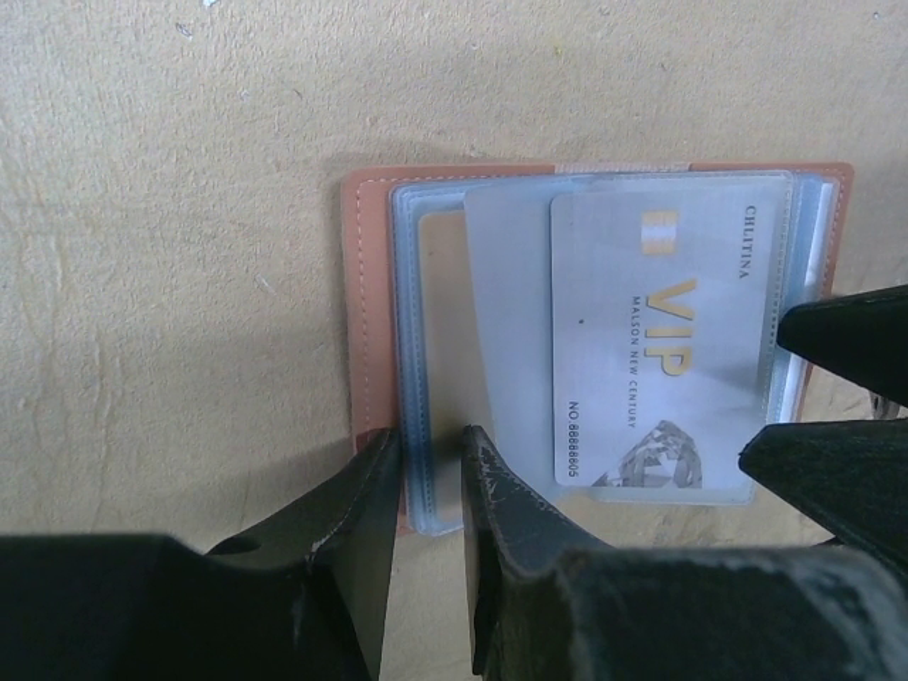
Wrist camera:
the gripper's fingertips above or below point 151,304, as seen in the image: Below
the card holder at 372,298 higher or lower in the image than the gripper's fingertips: Higher
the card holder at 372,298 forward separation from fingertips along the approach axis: 0.019 m
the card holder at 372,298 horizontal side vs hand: Left
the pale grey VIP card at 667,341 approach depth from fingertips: 0.023 m
